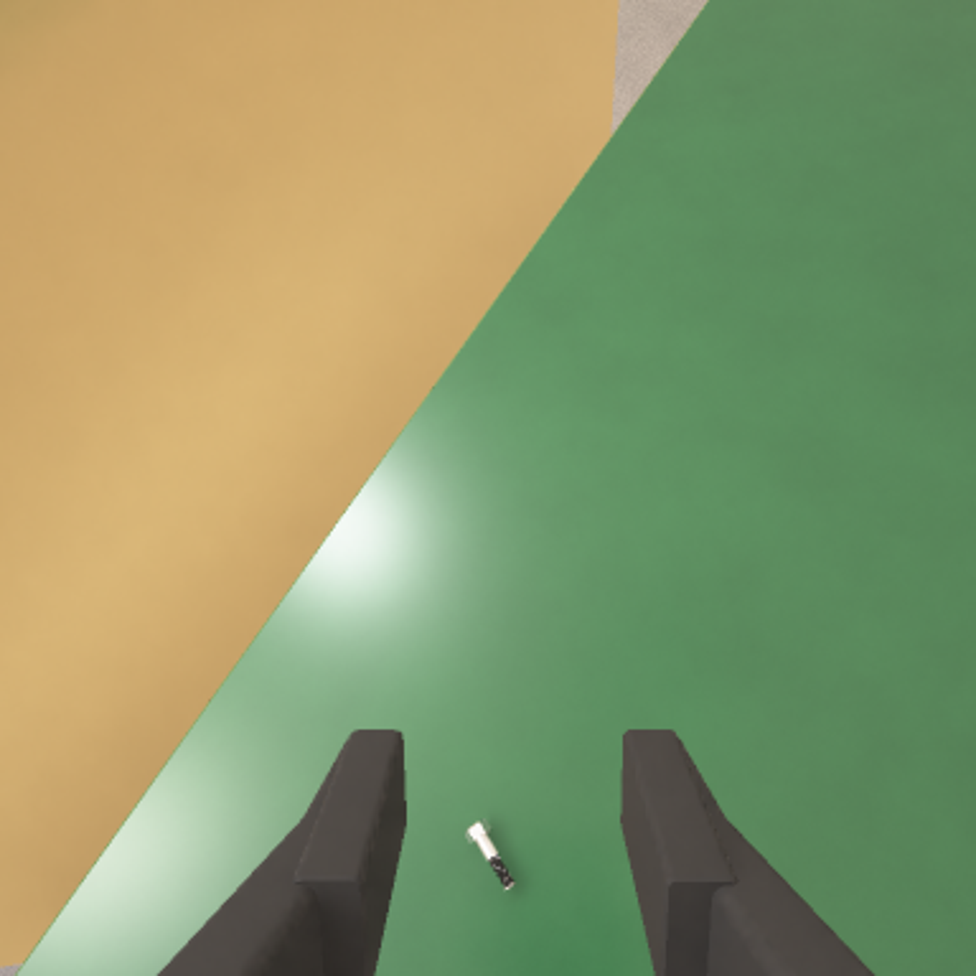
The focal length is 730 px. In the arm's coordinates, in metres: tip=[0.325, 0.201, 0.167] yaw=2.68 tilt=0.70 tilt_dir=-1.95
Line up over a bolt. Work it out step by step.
Bolt: at (489, 850)
Spot straight below the gripper: (545, 830)
Offset right in the picture ≈ -0.023 m
Offset up in the picture ≈ -0.008 m
Picture right, in the arm's axes = (cos(yaw), sin(yaw)) = (cos(2.68), sin(2.68)) = (-0.895, 0.445)
Picture up, in the arm's axes = (-sin(yaw), cos(yaw)) = (-0.445, -0.895)
Move = offset right * picture right + offset up * picture up = -0.023 * (-0.895, 0.445) + (-0.008) * (-0.445, -0.895) = (0.024, -0.003) m
Goal = tip + move = (0.325, 0.201) + (0.024, -0.003) = (0.349, 0.198) m
Distance to move = sqrt(0.024^2 + (-0.003)^2) = 0.024 m
Lined up to begin with (within 0.02 m)? 0.024 >= 0.02, so no
